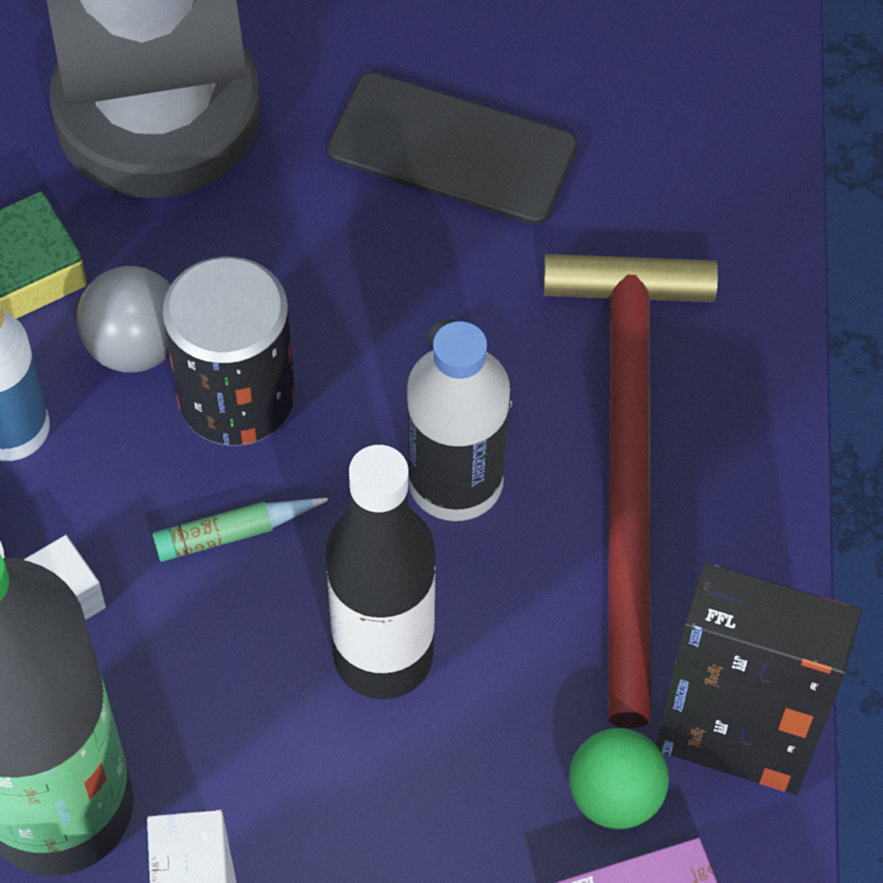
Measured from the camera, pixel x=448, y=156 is 161 centimetres away.
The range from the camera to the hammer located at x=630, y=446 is 149 centimetres.
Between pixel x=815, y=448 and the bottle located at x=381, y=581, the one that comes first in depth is the bottle located at x=381, y=581.
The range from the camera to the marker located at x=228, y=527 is 147 centimetres.
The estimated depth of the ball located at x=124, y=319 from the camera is 148 centimetres.
